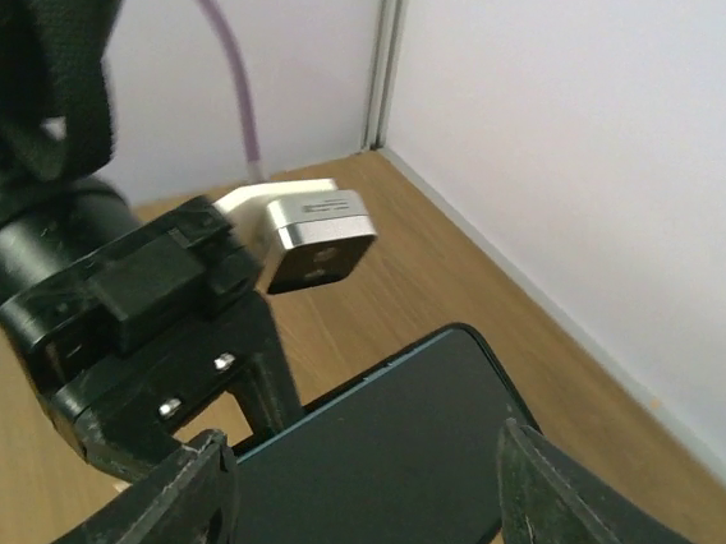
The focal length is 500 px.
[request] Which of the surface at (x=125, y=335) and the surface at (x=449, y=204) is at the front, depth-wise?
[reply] The surface at (x=125, y=335)
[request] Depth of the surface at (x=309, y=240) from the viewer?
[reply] 18.5 cm
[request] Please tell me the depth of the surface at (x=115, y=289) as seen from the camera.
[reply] 12.7 cm
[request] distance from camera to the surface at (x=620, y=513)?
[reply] 6.0 cm
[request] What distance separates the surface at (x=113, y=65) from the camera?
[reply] 56.6 cm
